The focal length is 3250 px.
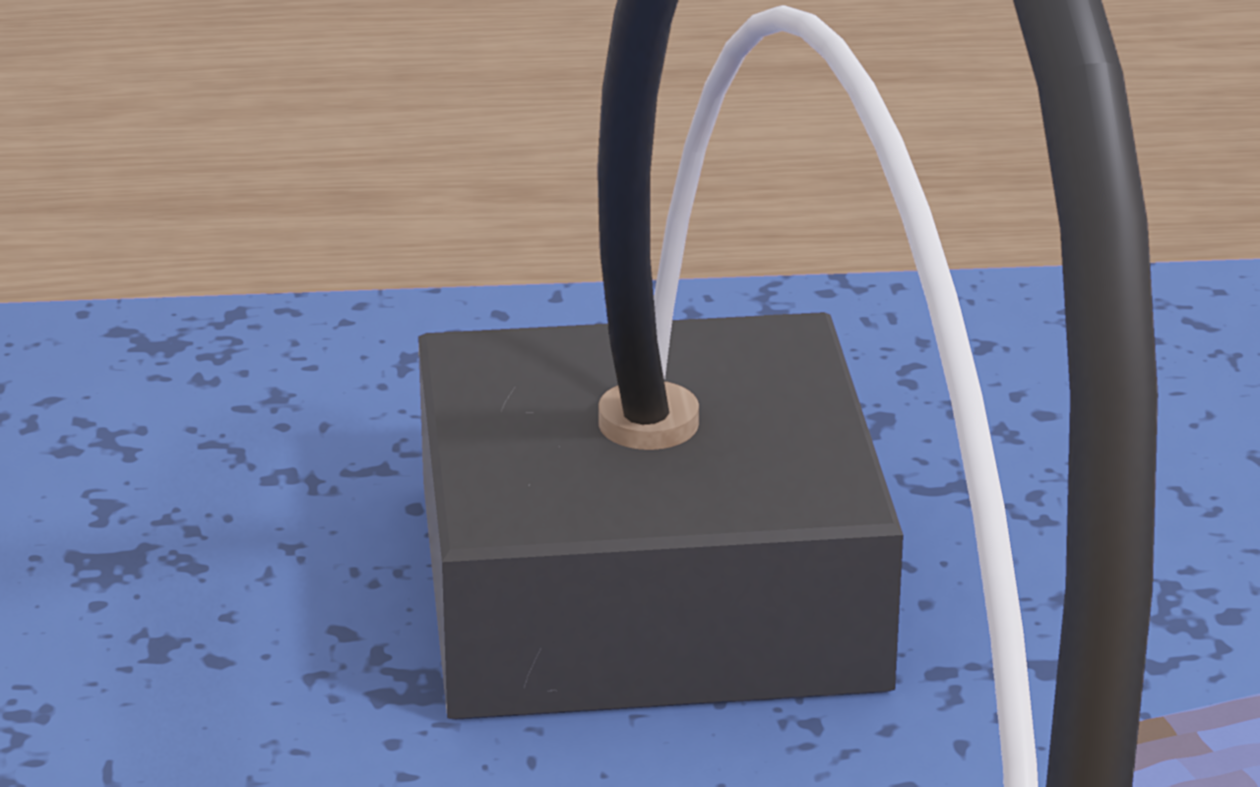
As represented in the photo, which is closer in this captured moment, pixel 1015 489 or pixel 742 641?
pixel 742 641

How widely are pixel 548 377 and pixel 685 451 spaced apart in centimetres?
4.8

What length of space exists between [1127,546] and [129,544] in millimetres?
450

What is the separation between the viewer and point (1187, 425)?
871 mm

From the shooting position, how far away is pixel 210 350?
90.5cm

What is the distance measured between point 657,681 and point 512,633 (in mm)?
37

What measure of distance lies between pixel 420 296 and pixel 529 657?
0.681ft

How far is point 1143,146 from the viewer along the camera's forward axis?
3039 mm

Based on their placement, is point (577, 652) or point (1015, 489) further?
point (1015, 489)

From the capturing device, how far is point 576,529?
739 mm

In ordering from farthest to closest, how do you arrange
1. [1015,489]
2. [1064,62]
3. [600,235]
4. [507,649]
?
[1015,489], [507,649], [600,235], [1064,62]

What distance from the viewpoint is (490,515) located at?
2.442 feet

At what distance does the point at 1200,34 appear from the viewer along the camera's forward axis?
325.4 cm

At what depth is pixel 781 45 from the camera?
127.19 inches

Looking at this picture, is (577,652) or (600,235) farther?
(577,652)

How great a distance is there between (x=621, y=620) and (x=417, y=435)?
0.456ft

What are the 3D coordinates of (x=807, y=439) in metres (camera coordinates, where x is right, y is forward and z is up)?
(0.042, 0.773, -0.011)

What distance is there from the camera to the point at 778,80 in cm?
316.2

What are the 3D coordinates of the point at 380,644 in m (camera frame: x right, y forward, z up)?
(-0.060, 0.783, -0.061)

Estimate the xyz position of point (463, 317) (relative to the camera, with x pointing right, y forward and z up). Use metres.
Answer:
(-0.047, 0.921, 0.022)

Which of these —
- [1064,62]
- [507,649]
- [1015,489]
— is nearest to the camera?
[1064,62]

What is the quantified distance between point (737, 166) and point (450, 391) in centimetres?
222.3

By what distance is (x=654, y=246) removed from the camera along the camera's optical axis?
2.866 m
